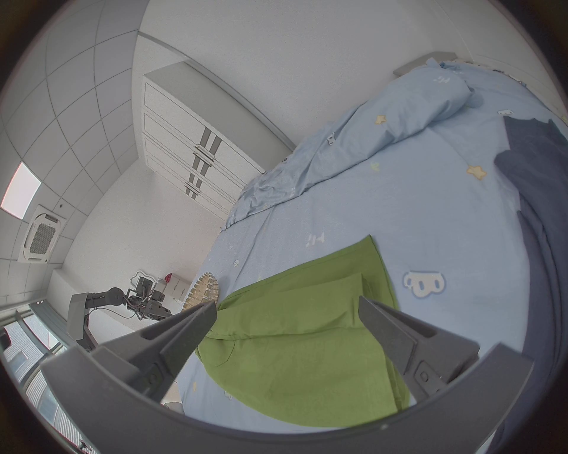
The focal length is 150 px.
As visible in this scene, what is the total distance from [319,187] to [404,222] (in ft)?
0.994

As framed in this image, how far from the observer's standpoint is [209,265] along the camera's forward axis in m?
0.969

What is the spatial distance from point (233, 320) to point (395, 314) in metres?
0.339

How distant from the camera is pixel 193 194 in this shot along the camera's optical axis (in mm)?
2091

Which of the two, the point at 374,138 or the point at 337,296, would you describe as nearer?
the point at 337,296

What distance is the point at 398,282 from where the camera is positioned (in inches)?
6.42

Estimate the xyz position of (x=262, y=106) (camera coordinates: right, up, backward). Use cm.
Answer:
(-20.3, 117.4, -124.3)

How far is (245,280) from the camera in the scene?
471 millimetres

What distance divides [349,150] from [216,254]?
977 millimetres

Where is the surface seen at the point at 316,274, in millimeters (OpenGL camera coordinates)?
(61, -84, -269)

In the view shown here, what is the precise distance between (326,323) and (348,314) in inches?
1.41

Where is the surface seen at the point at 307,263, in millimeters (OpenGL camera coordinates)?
(49, -73, -308)

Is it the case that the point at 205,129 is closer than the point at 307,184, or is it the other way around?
the point at 307,184

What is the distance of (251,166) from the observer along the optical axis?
1.295m

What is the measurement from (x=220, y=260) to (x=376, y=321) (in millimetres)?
871

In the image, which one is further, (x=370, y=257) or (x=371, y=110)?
(x=371, y=110)

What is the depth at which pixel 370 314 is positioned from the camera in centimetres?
7.3

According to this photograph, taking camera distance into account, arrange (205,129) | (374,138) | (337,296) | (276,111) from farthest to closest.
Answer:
(276,111) > (205,129) > (374,138) > (337,296)

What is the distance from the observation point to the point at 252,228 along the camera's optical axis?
724 millimetres

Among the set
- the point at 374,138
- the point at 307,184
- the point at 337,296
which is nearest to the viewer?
the point at 337,296

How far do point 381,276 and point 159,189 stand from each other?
3933 millimetres

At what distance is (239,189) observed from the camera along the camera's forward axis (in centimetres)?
164.2

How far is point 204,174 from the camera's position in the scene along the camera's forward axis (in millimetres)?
1600
